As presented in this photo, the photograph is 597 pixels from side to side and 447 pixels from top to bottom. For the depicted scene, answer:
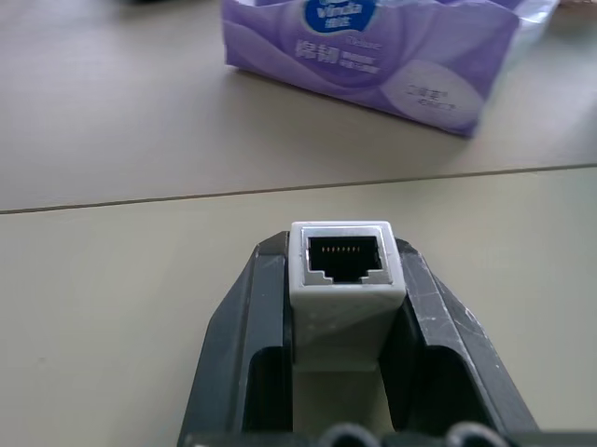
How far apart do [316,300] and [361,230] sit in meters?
0.017

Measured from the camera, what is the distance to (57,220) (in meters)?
0.124

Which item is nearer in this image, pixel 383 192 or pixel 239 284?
pixel 239 284

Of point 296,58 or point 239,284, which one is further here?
point 296,58

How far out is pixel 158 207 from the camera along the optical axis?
12.9cm

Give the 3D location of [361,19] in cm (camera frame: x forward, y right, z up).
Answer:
(14.1, 2.4, 8.0)

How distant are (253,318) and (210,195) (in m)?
0.080

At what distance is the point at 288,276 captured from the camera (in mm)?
72

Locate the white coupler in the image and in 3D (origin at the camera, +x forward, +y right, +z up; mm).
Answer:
(346,269), at (75, 10, -9)

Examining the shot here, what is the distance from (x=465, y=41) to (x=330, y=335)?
0.386ft

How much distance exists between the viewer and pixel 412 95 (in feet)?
0.500

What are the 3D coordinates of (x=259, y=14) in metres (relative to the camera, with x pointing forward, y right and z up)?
(0.161, -0.017, 0.093)

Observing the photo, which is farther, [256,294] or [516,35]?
[516,35]

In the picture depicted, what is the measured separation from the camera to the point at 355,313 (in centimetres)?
6.8

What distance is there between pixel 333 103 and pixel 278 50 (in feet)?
0.115

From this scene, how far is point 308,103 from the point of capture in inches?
6.97

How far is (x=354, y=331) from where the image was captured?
71mm

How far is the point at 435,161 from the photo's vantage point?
0.146 m
